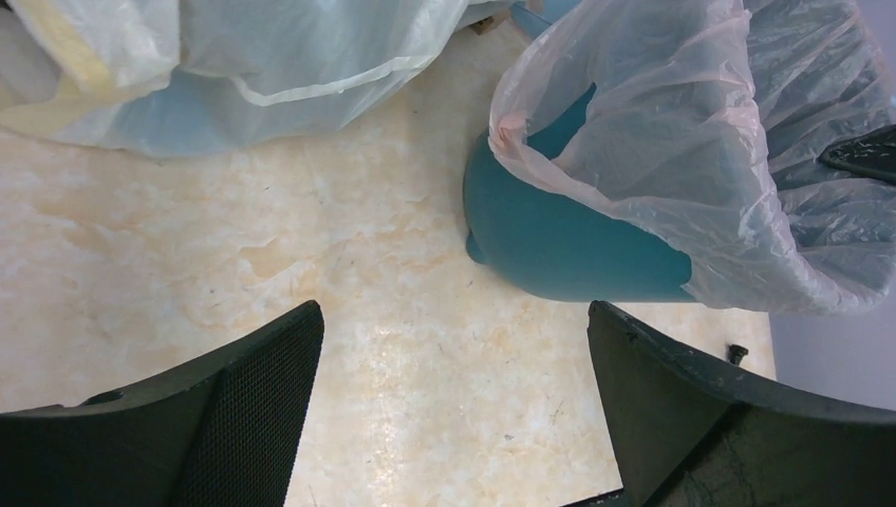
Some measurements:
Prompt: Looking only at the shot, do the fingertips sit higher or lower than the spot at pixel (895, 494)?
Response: higher

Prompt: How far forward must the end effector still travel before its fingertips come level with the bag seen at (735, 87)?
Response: 8.4 centimeters

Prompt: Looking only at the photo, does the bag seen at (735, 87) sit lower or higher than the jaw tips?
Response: higher

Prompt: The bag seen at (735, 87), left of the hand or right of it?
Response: right

